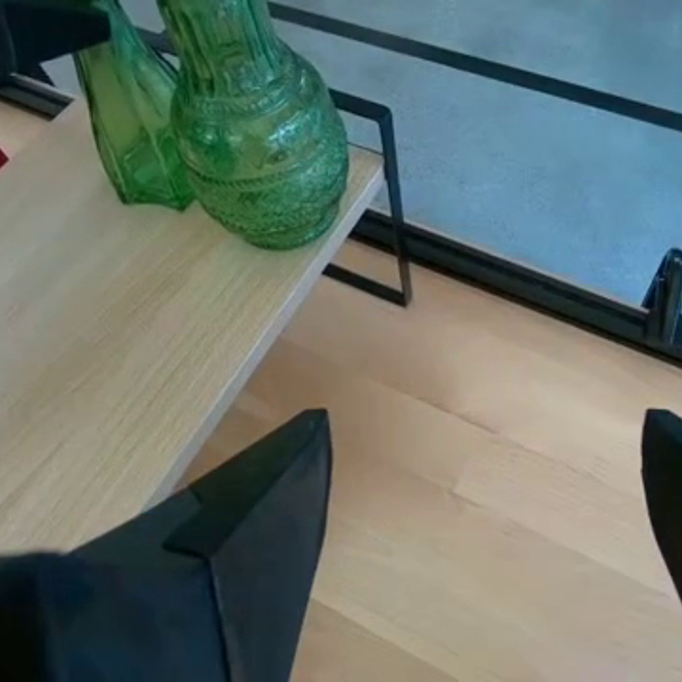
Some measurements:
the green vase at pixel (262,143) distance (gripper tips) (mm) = 184
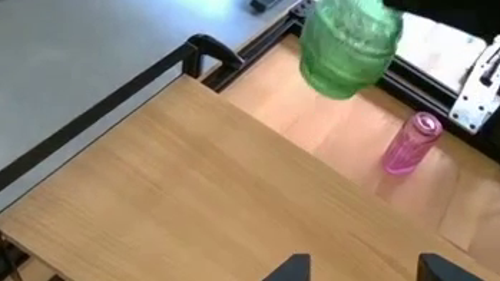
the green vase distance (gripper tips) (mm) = 256
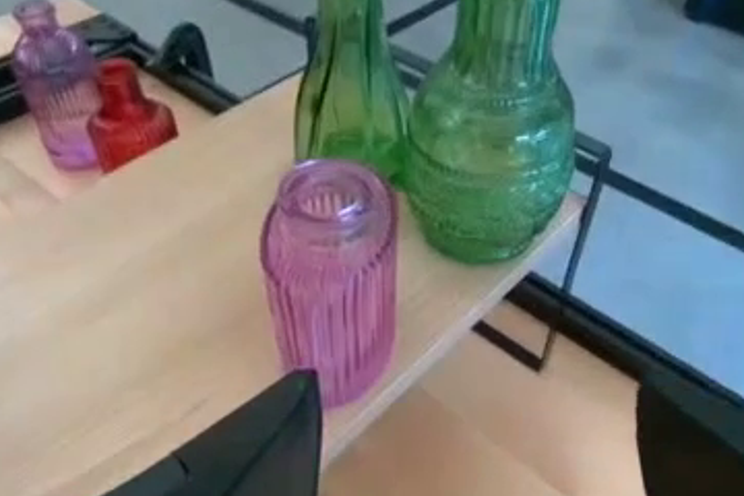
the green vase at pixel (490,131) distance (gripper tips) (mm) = 170
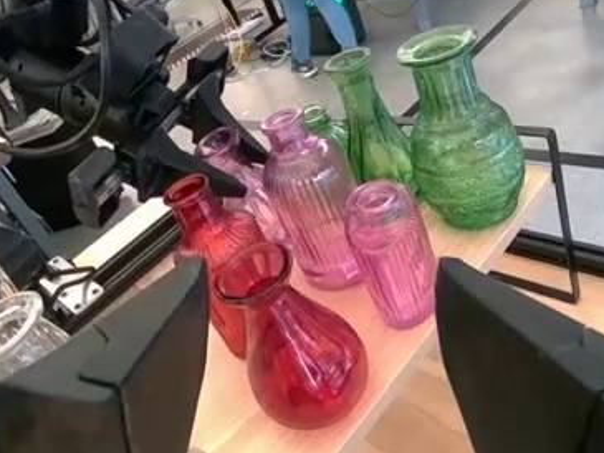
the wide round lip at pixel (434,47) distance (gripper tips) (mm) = 268
